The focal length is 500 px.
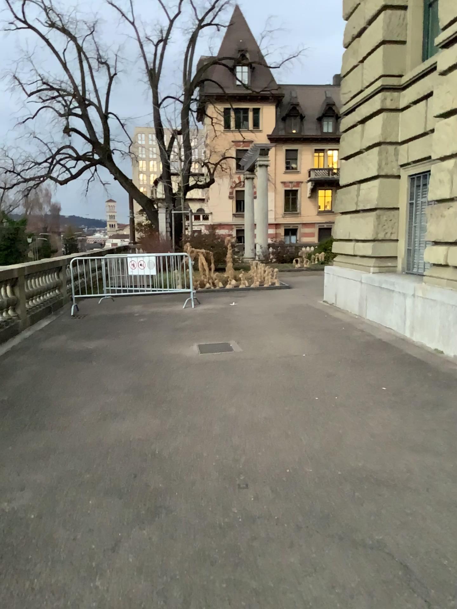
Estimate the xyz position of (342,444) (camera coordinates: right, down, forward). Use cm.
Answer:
(79, 100, 344)

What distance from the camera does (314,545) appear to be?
7.79ft

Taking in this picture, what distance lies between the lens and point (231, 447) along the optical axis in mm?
3473

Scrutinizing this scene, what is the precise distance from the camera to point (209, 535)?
2.49 meters

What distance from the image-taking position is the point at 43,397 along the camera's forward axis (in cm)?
470

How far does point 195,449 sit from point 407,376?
2.40 metres

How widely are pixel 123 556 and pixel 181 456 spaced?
1028 millimetres

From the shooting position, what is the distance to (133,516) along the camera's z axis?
268 cm

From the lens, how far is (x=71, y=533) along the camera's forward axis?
255 centimetres

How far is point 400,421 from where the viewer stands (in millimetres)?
3789

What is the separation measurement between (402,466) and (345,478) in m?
0.40

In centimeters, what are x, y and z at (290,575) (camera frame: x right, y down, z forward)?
(27, 120, 218)

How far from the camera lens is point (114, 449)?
11.5 feet

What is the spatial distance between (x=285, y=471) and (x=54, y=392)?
265 cm

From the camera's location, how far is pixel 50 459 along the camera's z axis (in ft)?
11.1

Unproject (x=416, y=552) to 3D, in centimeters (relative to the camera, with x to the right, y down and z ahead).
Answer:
(86, 116, 230)
